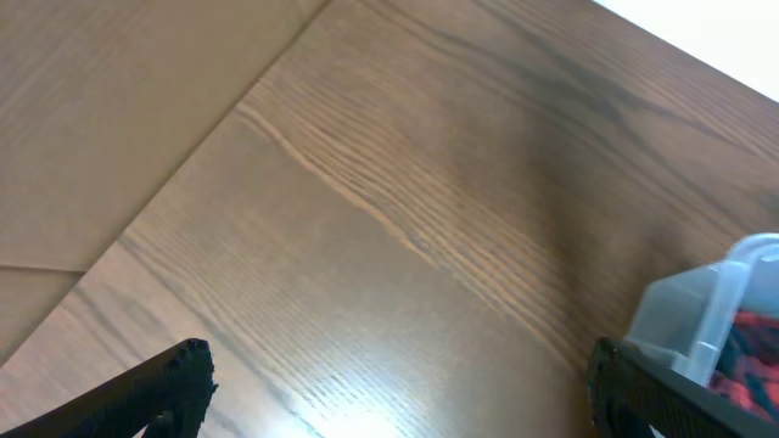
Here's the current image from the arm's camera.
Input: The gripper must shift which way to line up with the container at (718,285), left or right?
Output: right
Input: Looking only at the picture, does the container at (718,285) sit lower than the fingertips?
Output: no
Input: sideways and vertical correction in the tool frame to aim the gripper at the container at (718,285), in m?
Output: right 0.21 metres / down 0.07 metres
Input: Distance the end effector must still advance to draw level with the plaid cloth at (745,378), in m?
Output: 0.11 metres
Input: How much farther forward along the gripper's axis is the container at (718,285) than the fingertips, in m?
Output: 0.13 metres
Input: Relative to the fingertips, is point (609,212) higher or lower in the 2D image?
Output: higher
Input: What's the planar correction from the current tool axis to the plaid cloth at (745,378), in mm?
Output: right 231 millimetres / down 133 millimetres
